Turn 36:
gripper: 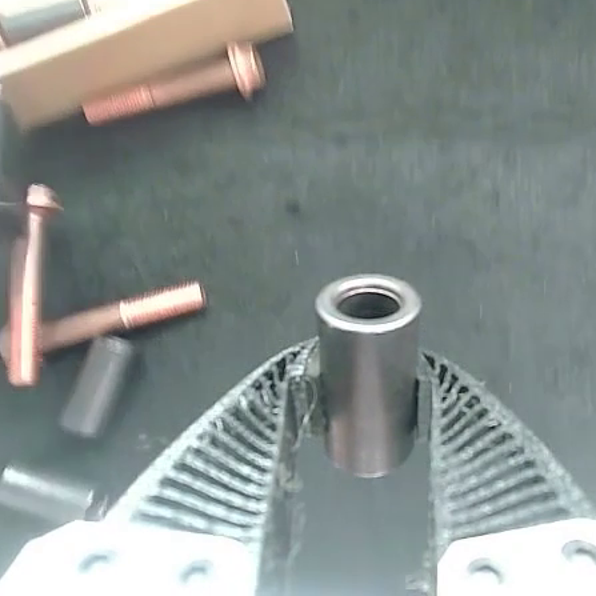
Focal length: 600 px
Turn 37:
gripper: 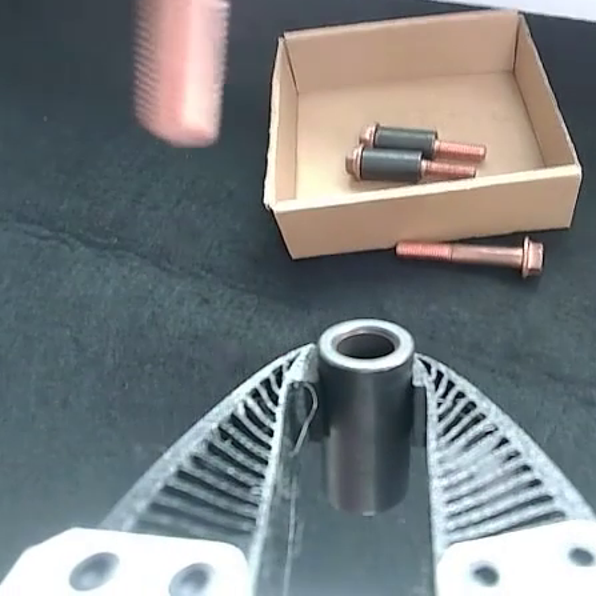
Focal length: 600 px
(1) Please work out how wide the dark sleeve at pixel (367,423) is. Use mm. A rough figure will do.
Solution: Looks like 18 millimeters.
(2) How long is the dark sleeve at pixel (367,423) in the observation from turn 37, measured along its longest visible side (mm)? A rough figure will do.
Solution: I'd guess 41 millimeters.
